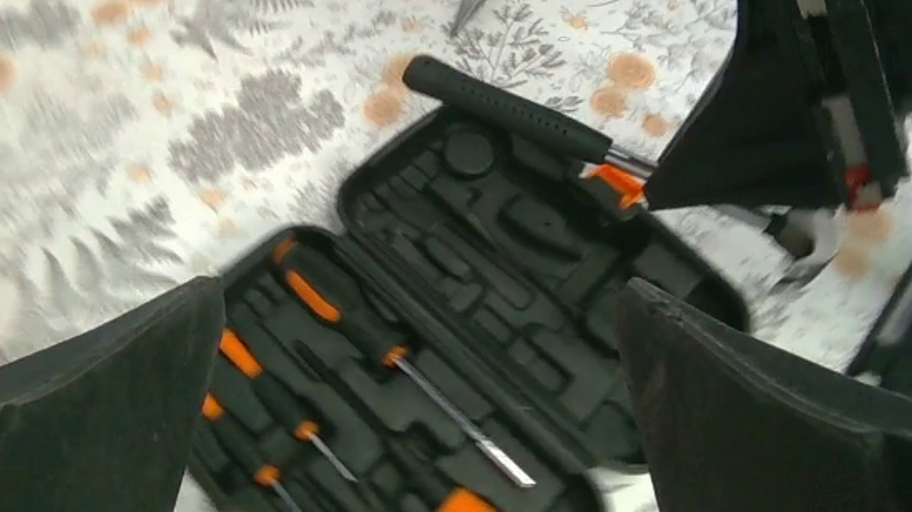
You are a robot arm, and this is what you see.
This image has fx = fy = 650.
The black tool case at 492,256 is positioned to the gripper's right.
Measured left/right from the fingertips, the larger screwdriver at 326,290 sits 2.3 inches left.
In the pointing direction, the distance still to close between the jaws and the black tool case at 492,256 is 6.5 inches.
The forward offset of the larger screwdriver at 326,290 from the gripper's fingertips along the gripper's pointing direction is 5.0 inches.
